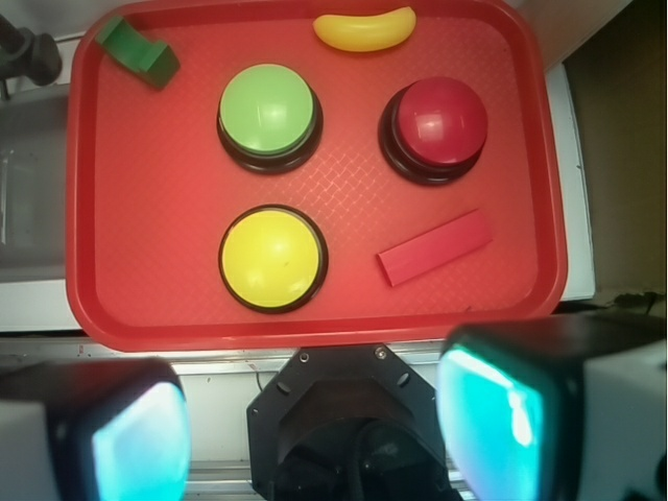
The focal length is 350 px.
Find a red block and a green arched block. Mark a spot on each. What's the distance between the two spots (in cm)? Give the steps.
Red block: at (434, 247), depth ≈ 27.5 cm
Green arched block: at (138, 50), depth ≈ 26.7 cm
Difference in the image plane ≈ 29.0 cm
Depth difference = 27.5 - 26.7 = 0.8 cm
Distance = √(difference in the image plane² + depth difference²) = √(29.0² + 0.8²) = 29.0 cm
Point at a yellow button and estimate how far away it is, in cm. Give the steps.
Location: (273, 259)
Edges: (271, 208), (271, 307)
Size in the image = 307 - 208 = 99 px
Real size ≈ 7.2 cm
Distance = focal length · real size / size in the image = 350 · 7.2 / 99 = 25.5 cm
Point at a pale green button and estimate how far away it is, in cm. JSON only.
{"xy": [267, 113], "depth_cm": 25.1}
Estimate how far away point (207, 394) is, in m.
0.276
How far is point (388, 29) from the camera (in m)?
0.276
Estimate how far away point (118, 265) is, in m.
0.278
